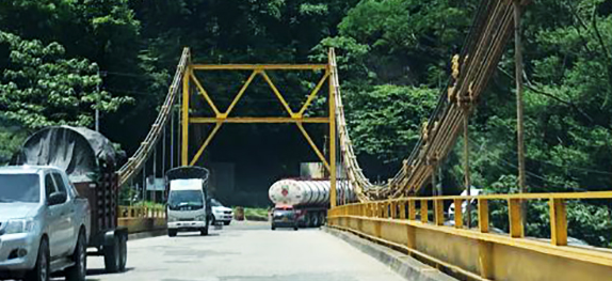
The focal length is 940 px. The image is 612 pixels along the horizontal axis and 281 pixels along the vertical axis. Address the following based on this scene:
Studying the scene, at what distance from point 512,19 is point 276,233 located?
83.7 ft

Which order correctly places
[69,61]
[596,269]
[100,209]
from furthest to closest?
[69,61]
[100,209]
[596,269]

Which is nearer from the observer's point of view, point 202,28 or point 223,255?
point 223,255

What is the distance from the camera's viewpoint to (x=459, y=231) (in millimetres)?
12568

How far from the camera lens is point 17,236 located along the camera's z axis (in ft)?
39.3

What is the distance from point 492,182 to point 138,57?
85.9 feet

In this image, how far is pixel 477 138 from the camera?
160 ft

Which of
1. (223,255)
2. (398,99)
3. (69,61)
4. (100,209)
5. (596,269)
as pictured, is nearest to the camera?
(596,269)

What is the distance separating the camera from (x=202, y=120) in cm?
6448

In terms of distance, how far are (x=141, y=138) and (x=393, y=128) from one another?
1736 cm

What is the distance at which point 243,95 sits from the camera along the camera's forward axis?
227 feet

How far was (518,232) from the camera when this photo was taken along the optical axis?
9724mm

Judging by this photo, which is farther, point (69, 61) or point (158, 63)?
point (158, 63)

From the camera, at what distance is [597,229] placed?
33.8 metres

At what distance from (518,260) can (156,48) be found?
184 feet

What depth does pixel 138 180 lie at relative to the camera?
58120mm

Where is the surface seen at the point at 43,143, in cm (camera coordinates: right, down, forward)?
(-543, 7, 1925)

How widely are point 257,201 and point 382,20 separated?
23249 mm

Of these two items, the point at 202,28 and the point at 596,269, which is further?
the point at 202,28

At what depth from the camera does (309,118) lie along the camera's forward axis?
67.3 metres

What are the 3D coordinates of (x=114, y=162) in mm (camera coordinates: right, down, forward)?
(-4002, 468, 19535)

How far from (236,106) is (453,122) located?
151 feet

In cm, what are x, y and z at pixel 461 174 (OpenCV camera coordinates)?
(825, 182, 5058)
